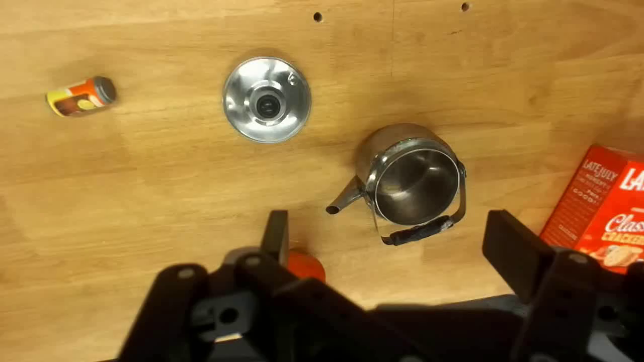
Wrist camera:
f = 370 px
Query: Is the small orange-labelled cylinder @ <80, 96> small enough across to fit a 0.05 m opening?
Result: Yep
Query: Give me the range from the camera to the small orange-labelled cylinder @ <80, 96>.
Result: 356 mm
